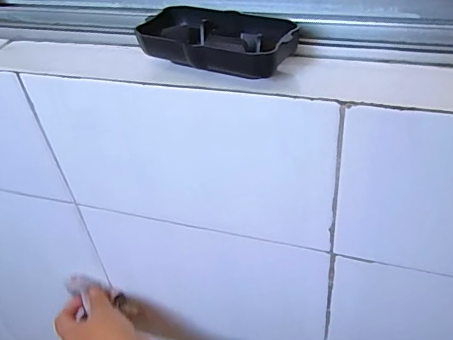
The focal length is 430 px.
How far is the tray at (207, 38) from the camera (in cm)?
29.3
